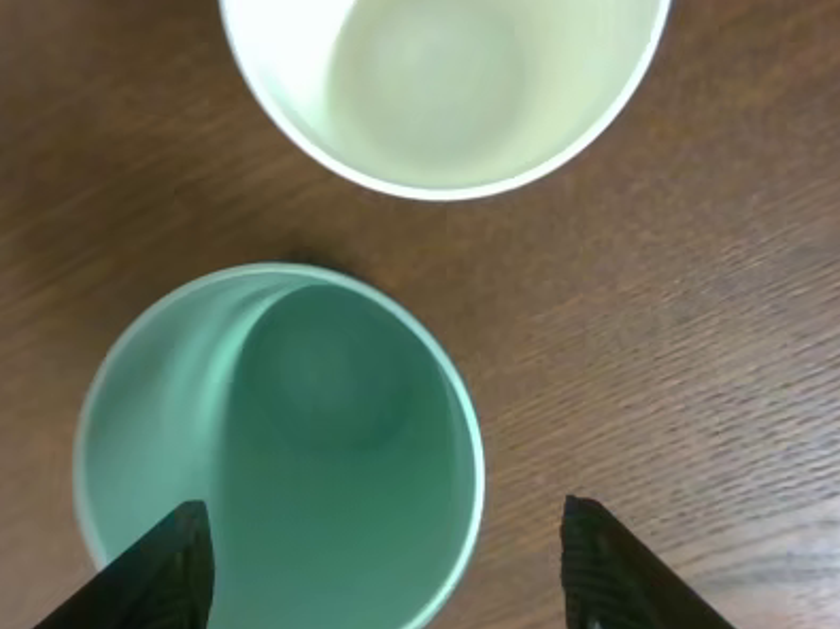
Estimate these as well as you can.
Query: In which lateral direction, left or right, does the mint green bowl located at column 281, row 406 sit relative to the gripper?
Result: Left.
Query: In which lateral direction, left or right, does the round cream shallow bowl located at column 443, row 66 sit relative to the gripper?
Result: Right.
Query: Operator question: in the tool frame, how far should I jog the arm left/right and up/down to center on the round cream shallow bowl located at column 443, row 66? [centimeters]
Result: 2 centimeters to the right; 5 centimeters up.
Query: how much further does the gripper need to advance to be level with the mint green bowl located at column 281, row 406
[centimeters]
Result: 11 centimeters.
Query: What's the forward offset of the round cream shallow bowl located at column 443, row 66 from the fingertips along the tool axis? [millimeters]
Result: 138 millimeters.
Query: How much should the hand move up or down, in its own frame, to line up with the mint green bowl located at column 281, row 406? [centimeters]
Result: 5 centimeters down.
